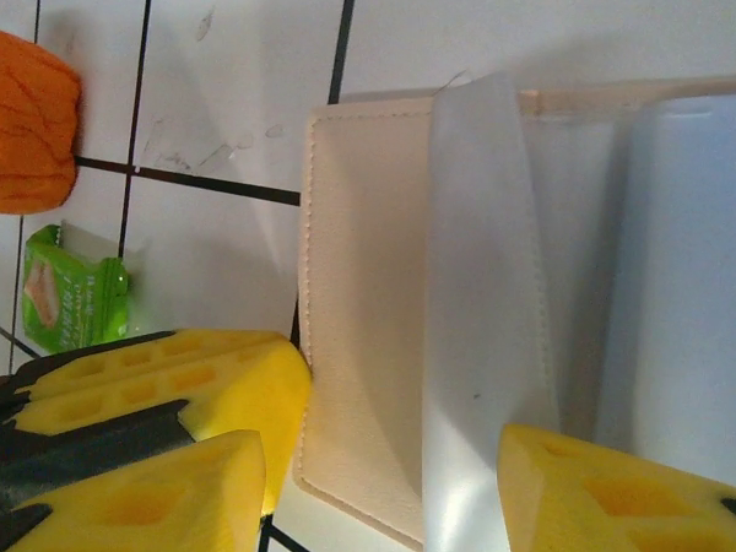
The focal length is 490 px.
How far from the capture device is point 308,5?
0.14 metres

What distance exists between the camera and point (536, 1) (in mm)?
100

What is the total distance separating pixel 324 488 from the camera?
0.441ft

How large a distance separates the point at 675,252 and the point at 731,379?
0.077 feet

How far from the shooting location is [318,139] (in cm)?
13.4

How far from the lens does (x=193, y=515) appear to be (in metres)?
0.06

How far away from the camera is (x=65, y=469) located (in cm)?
8.9

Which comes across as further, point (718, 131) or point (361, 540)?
point (361, 540)

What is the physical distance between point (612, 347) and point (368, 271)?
5.9 cm

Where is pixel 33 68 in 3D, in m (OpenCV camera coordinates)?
(-0.133, -0.083, 0.191)

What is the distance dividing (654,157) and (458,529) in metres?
0.08

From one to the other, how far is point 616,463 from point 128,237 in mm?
183

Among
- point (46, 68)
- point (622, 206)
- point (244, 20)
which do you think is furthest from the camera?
point (46, 68)

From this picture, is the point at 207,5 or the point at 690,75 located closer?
the point at 690,75

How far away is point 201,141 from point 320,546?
132 mm

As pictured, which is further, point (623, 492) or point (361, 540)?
point (361, 540)

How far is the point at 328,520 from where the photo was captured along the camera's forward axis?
0.440 ft

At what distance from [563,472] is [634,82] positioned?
0.234 ft

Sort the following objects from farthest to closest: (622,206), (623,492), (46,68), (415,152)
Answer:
(46,68)
(415,152)
(622,206)
(623,492)

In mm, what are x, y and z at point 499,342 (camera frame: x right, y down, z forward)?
(27, 14, 98)

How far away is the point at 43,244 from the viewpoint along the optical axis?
0.674 ft

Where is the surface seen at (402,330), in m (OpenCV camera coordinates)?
(0.009, 0.013, 0.120)

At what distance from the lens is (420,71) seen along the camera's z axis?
11.6cm
